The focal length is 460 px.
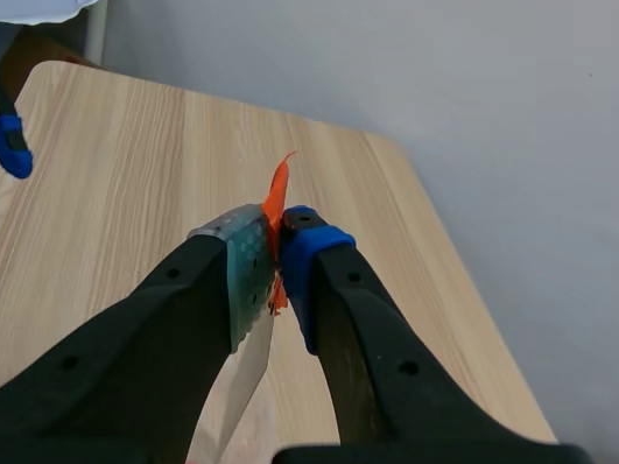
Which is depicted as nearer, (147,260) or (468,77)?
(147,260)

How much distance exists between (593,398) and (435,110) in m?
0.756

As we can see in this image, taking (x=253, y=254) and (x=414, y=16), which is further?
(x=414, y=16)

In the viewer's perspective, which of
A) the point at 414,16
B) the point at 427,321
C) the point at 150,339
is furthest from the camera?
the point at 414,16

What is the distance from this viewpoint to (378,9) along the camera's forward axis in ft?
2.493

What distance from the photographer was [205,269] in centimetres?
9.0

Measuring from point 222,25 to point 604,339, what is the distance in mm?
1009

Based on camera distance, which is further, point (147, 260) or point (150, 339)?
point (147, 260)

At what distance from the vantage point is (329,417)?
1.386 feet

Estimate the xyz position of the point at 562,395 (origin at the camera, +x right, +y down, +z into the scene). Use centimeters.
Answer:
(58.9, 38.2, 105.5)

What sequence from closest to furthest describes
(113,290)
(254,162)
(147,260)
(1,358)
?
(1,358) < (113,290) < (147,260) < (254,162)

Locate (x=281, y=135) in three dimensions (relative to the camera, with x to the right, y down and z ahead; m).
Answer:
(-0.045, -0.157, 0.738)

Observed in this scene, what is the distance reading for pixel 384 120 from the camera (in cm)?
86.7

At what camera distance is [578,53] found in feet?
2.230

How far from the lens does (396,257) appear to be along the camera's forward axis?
62.4cm

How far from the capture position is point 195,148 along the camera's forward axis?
2.060 feet

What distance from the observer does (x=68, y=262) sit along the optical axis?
0.434 metres

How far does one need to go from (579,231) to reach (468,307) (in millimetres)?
381

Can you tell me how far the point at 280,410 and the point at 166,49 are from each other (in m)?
0.840

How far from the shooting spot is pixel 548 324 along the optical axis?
3.159 ft

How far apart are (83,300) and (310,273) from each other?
37.5 cm

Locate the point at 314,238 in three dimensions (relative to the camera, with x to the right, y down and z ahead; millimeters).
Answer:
(1, 1, 105)

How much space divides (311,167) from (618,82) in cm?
49.3
